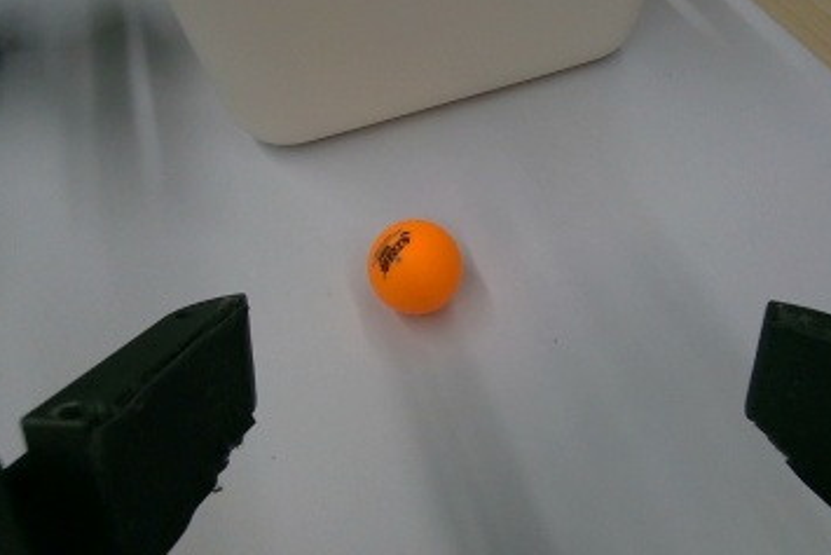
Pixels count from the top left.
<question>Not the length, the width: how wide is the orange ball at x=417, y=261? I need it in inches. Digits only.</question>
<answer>1.5</answer>
